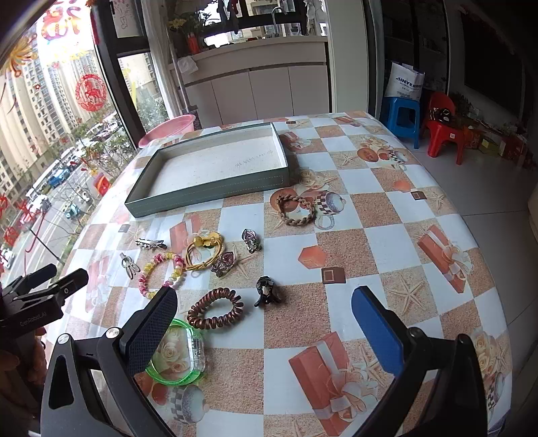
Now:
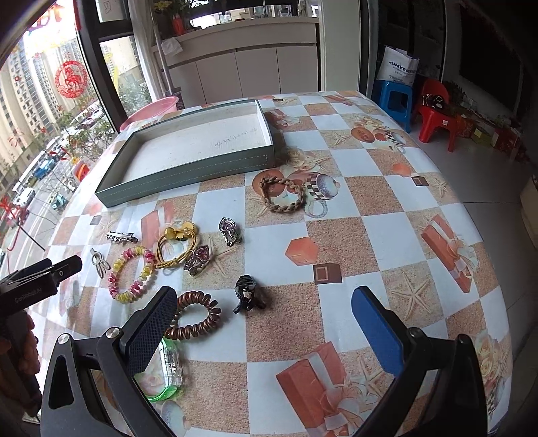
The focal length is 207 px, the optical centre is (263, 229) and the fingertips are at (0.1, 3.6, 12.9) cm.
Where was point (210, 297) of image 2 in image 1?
[235, 293]
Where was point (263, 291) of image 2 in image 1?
[279, 289]
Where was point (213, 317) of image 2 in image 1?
[236, 310]
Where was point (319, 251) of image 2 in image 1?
[326, 257]
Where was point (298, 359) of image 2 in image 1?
[307, 346]
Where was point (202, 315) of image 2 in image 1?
[227, 309]
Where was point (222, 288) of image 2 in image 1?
[244, 287]
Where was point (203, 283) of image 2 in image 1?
[228, 283]
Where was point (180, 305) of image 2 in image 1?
[208, 300]
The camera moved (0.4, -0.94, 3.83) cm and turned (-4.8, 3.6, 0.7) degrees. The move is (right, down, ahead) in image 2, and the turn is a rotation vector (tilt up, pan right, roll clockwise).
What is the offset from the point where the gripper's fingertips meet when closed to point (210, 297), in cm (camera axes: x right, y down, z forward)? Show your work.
Same point in image 1: (235, 293)
Lens distortion: small
With the camera's turn undone = (235, 293) rotated by (4.8, -3.6, -0.7) degrees = (223, 275)
Disparity in y = 275 - 297 = -22 px
Pixels from centre = 275 - 229 = 46 px
Depth = (focal length * move down - pixels from centre * move ahead) / disparity = (207 * (-0.94) - 46 * 3.83) / (-22) = (-194.58 - 176.18) / (-22) = -370.76 / (-22) = 16.9 cm
Right of the camera ~ -4.6 cm
Down from the camera ~ 5.9 cm
From the fingertips = (right, down, depth) - fingertips = (-4.6, 5.9, 16.9) - (0.1, 3.6, 12.9) = (-4.7, 2.3, 4.0) cm
Would the fingertips close on that exact spot? no
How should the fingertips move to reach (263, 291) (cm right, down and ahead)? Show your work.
Same point in image 1: (279, 289)
Lens distortion: small
With the camera's turn undone = (279, 289) rotated by (4.8, -3.6, -0.7) degrees = (266, 270)
Disparity in y = 270 - 291 = -21 px
Pixels from centre = 270 - 229 = 41 px
Depth = (focal length * move down - pixels from centre * move ahead) / disparity = (207 * (-0.94) - 41 * 3.83) / (-21) = (-194.58 - 157.03) / (-21) = -351.61 / (-21) = 16.7 cm
Right of the camera ~ 0.0 cm
Down from the camera ~ 5.2 cm
From the fingertips = (right, down, depth) - fingertips = (0.0, 5.2, 16.7) - (0.1, 3.6, 12.9) = (-0.1, 1.6, 3.8) cm
Would the fingertips close on that exact spot? no
